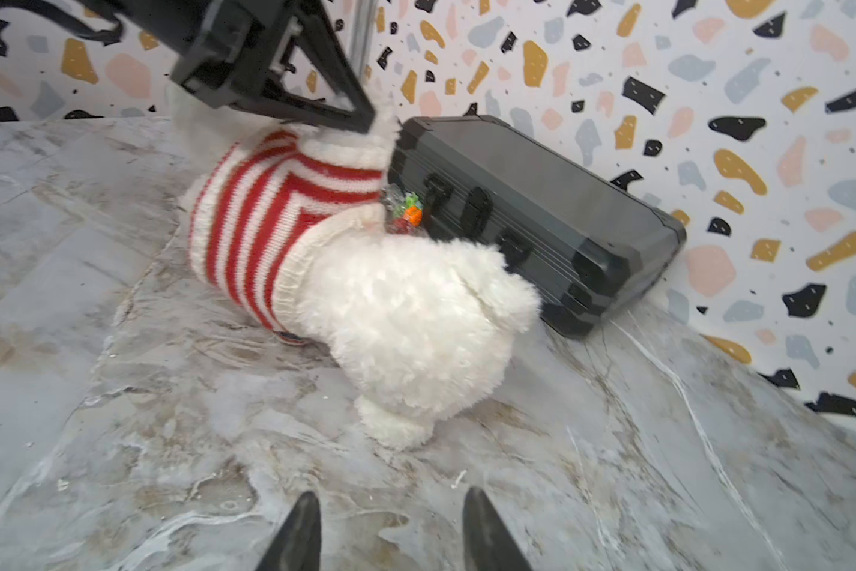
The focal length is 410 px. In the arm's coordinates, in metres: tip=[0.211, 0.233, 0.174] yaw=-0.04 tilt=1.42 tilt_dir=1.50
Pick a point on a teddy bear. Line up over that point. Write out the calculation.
Teddy bear: at (418, 308)
Where the gripper would land: below the picture
Gap right in the picture ≈ 0.029 m
Gap up in the picture ≈ 0.139 m
Picture right, in the arm's axes = (cos(yaw), sin(yaw)) = (cos(-0.04), sin(-0.04)) = (0.999, -0.040)
Picture up, in the arm's axes = (-sin(yaw), cos(yaw)) = (0.040, 0.999)
Move = gap right × picture right + gap up × picture up = 0.029 × (0.999, -0.040) + 0.139 × (0.040, 0.999) = (0.035, 0.138) m
Target = tip + move = (0.211, 0.233) + (0.035, 0.138) = (0.246, 0.371) m
Length of the move = √(0.035² + 0.138²) = 0.142 m
Lined up before moving (within 0.02 m)? 0.142 ≥ 0.02, so no
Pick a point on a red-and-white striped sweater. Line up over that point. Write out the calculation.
Red-and-white striped sweater: at (262, 215)
Where the gripper would land: below the picture
Gap right in the picture ≈ -0.072 m
Gap up in the picture ≈ 0.181 m
Picture right, in the arm's axes = (cos(yaw), sin(yaw)) = (cos(-0.04), sin(-0.04)) = (0.999, -0.040)
Picture up, in the arm's axes = (-sin(yaw), cos(yaw)) = (0.040, 0.999)
Move = gap right × picture right + gap up × picture up = -0.072 × (0.999, -0.040) + 0.181 × (0.040, 0.999) = (-0.065, 0.184) m
Target = tip + move = (0.211, 0.233) + (-0.065, 0.184) = (0.146, 0.417) m
Length of the move = √((-0.065)² + 0.184²) = 0.195 m
Lined up before moving (within 0.02 m)? 0.195 ≥ 0.02, so no
